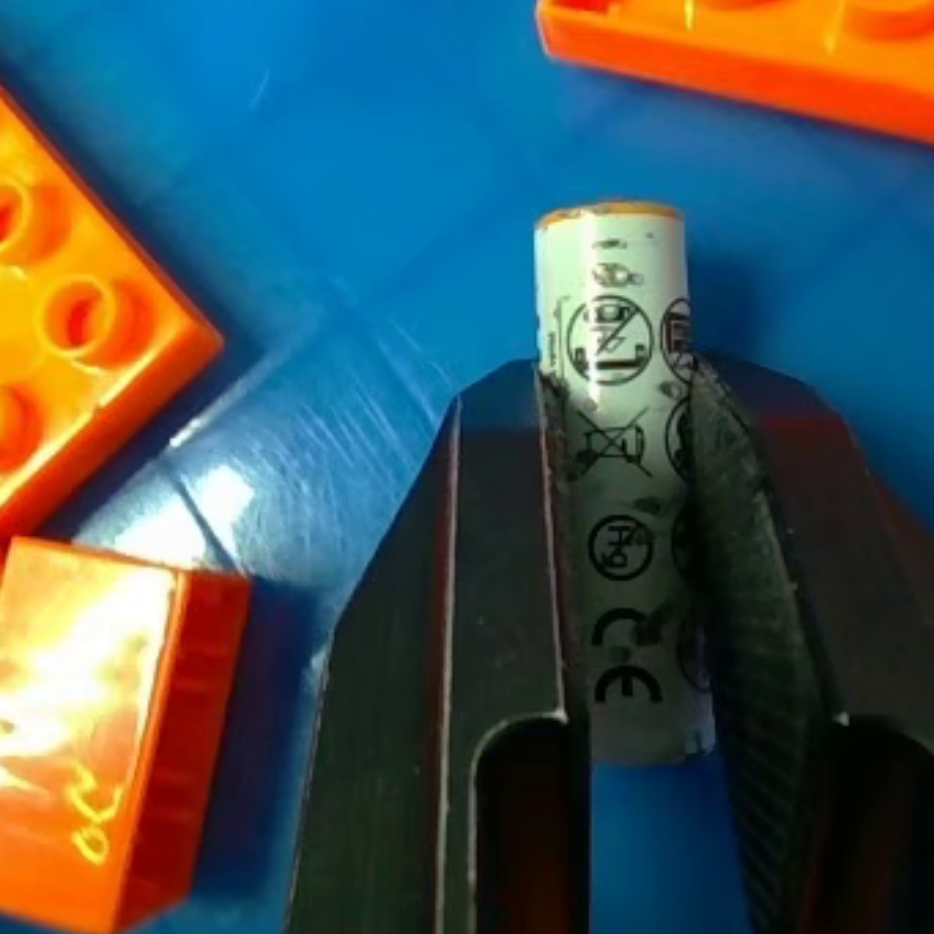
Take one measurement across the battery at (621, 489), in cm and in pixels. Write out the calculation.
Real size ~ 4.7 cm
Endpoints: (606, 203), (636, 761)
Apparent size = sqrt((636 - 606)**2 + (761 - 203)**2) = 559 px
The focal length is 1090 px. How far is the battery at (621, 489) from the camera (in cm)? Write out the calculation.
Distance from the camera = focal length * real size / apparent size = 1090 * 4.7 / 559 = 9.2 cm
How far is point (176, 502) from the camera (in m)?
0.11
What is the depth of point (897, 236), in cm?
10.5
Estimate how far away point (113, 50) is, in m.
0.13
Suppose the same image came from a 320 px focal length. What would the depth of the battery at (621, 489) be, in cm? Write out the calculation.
Distance from the camera = focal length * real size / apparent size = 320 * 4.7 / 559 = 2.7 cm
